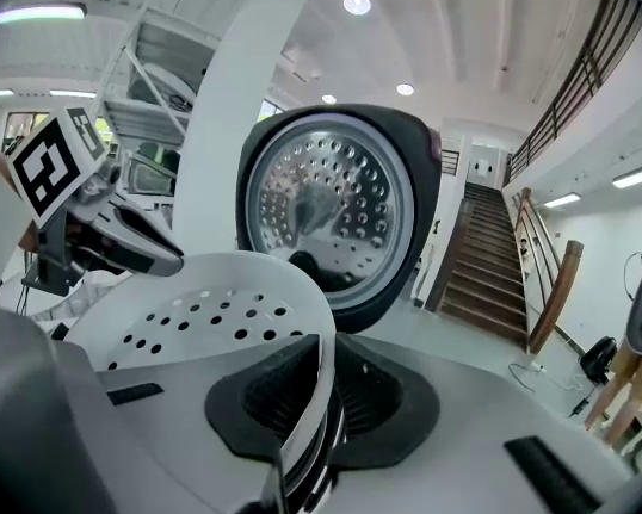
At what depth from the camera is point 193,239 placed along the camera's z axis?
0.663 meters

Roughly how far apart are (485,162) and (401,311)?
5382 mm

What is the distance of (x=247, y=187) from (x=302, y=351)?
237 mm

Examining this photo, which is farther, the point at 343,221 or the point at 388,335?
the point at 388,335

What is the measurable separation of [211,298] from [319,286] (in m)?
0.123

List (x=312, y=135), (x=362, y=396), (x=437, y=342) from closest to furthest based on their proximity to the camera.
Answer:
(x=362, y=396), (x=312, y=135), (x=437, y=342)

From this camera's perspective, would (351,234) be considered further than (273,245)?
No

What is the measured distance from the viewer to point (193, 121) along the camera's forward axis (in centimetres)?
54.3

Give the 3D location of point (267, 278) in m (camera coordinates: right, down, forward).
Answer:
(-0.049, 0.020, 0.161)

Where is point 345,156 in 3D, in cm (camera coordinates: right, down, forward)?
(2.5, -10.3, 16.8)

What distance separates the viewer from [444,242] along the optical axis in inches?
67.47

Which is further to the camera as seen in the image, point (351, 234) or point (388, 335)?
point (388, 335)

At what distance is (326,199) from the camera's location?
19.3 centimetres

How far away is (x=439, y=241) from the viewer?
70.74 inches

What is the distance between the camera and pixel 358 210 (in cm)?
17.7

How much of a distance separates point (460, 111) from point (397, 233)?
6559mm

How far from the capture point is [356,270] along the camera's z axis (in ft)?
0.632

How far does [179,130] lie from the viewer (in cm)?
59.8

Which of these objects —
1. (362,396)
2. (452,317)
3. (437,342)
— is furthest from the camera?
(452,317)

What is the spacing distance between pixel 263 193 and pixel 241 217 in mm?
54

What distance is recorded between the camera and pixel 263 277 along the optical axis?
163 mm

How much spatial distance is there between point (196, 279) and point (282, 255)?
0.114 meters

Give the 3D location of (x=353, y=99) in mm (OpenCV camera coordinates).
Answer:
(1087, -5337, 4796)
